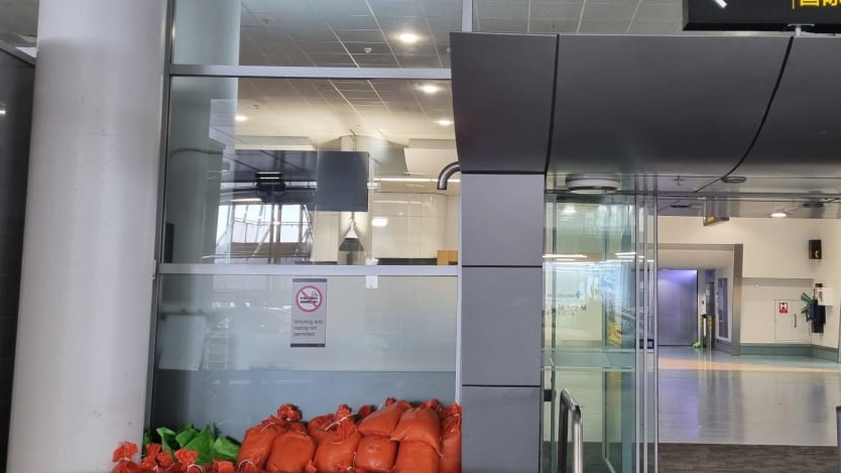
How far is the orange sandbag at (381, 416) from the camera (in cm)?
548.4
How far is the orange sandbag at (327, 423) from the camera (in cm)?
577.0
